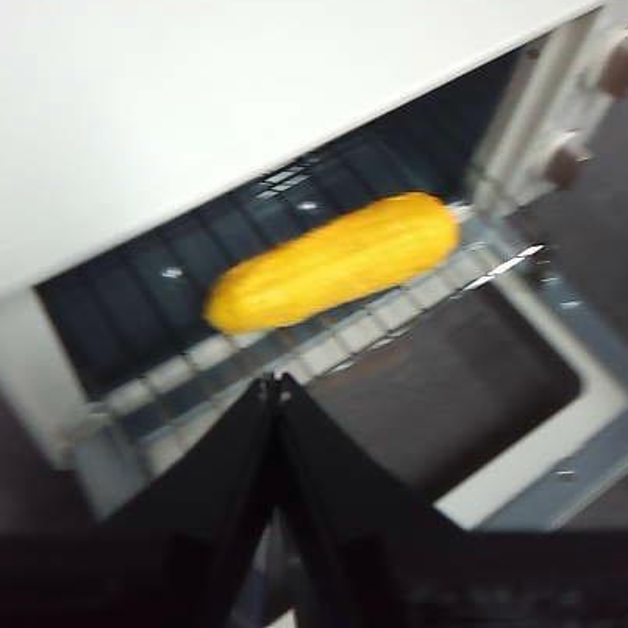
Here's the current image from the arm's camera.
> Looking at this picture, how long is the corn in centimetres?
About 13.6 centimetres
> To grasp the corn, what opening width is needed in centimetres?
About 3.9 centimetres
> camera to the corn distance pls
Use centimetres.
About 35.0 centimetres
